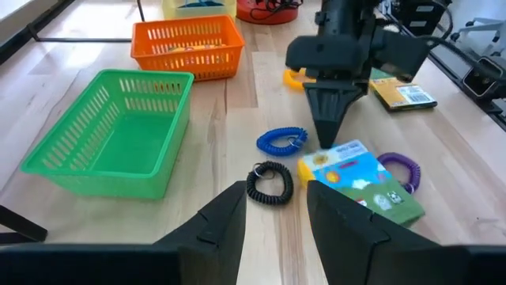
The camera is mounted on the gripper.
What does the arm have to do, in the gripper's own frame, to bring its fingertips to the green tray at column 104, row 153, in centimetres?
left 18.0 cm, down 5.2 cm, forward 16.8 cm
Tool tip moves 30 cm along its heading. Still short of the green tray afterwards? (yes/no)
no
